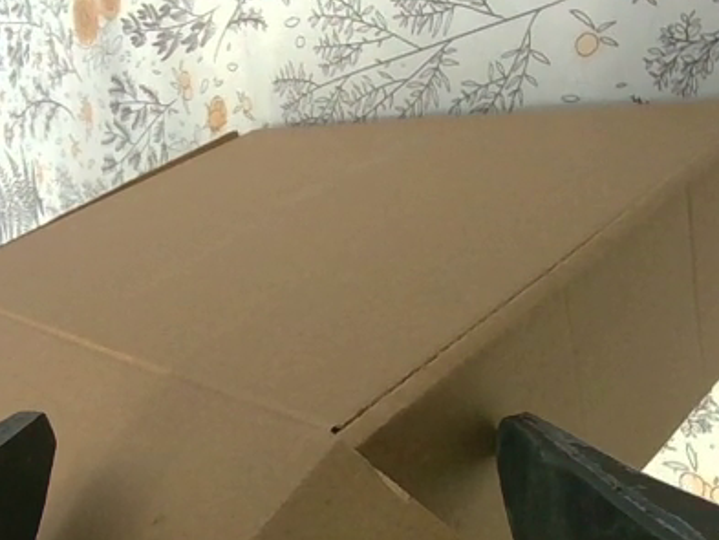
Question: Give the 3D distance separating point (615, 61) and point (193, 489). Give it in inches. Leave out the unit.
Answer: 8.9

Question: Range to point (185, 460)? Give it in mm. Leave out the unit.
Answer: 135

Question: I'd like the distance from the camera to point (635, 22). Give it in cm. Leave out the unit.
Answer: 28.2

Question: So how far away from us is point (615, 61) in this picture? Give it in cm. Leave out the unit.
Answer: 28.8

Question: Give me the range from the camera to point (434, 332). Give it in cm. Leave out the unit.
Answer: 15.2

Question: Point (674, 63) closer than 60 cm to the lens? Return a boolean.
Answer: True

